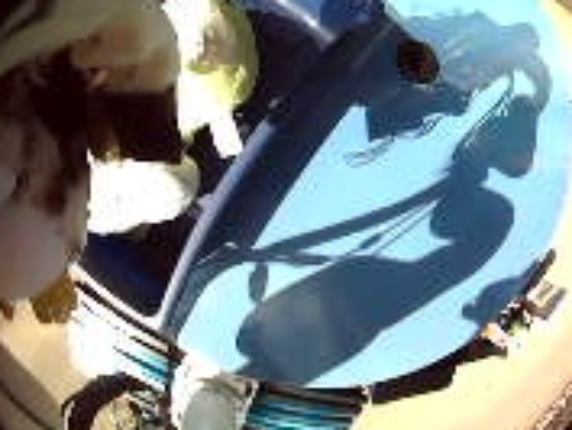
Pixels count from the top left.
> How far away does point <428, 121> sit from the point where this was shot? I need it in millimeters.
approx. 305 millimeters
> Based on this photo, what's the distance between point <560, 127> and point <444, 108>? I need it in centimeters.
approx. 39.6 centimeters
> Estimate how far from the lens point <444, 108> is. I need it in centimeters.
approx. 30.2 centimeters
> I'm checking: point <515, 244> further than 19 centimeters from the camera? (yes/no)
yes
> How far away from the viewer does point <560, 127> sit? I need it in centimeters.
approx. 30.5 centimeters
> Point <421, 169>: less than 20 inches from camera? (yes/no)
yes
